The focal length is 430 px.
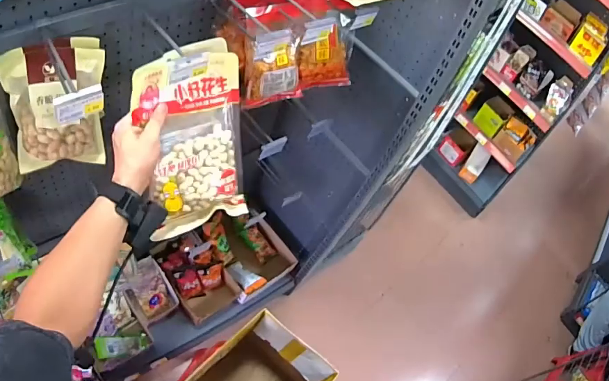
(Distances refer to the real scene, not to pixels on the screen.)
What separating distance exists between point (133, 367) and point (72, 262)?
3.202 feet

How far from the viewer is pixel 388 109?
1.034 m

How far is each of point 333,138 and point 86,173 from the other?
0.674m

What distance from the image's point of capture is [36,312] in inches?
15.15

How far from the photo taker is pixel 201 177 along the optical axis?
0.592m

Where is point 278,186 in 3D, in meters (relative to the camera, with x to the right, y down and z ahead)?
(-0.092, -0.014, 1.500)

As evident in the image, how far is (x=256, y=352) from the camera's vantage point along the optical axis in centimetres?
111.7

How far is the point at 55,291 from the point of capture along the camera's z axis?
401 mm

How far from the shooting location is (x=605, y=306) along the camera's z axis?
1.706 metres

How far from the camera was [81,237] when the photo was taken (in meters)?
0.438

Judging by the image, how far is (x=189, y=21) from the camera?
0.727 m

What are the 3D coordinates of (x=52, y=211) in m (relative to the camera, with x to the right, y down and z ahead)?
(-0.558, 0.067, 0.842)

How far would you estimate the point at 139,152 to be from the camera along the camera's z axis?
508 mm

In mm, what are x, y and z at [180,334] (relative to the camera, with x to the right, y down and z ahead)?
(-396, 499, 1341)
